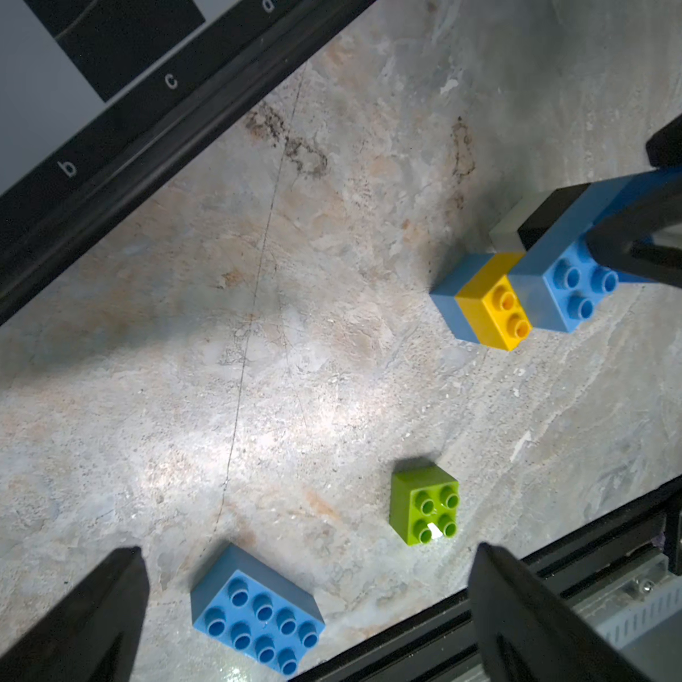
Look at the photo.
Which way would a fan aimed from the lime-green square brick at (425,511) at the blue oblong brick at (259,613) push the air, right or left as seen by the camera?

left

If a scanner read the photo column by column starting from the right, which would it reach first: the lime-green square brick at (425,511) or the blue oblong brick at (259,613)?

the lime-green square brick

